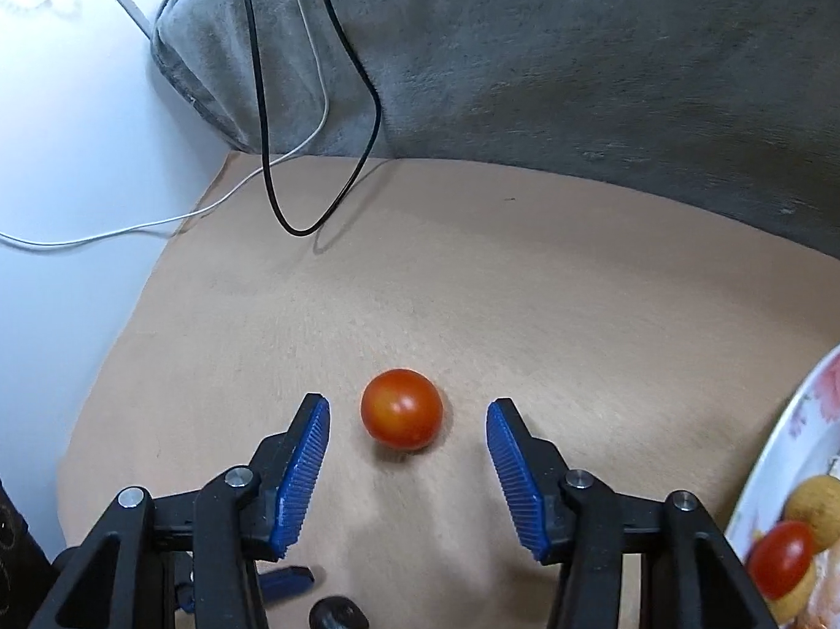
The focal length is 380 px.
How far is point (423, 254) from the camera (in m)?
0.196
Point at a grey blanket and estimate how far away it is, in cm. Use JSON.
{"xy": [585, 45], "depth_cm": 11.0}
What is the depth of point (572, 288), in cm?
15.2
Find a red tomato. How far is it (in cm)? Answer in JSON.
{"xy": [401, 409], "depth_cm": 13.2}
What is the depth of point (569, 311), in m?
0.148
